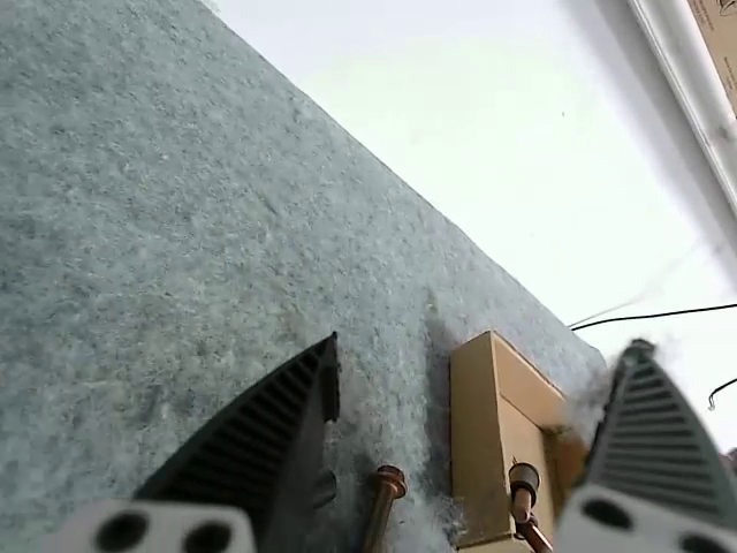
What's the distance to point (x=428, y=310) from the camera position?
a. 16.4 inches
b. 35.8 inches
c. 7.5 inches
a. 16.4 inches
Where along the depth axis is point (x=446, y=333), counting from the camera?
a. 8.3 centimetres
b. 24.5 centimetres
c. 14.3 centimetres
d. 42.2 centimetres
d. 42.2 centimetres
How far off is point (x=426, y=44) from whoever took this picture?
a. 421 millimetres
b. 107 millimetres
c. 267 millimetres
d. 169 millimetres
a. 421 millimetres
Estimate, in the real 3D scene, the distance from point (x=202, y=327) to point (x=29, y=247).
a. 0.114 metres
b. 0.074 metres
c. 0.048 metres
b. 0.074 metres
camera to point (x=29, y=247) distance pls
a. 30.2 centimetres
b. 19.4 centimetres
b. 19.4 centimetres
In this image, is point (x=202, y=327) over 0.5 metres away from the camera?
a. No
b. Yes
a. No
